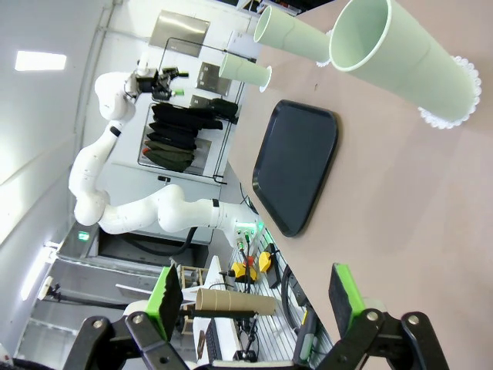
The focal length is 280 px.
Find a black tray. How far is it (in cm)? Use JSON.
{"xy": [300, 139], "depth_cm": 60.0}
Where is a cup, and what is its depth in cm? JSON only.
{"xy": [380, 45], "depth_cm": 17.4}
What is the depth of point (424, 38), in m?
0.178
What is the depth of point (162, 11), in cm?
344.7
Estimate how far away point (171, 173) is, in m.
4.423
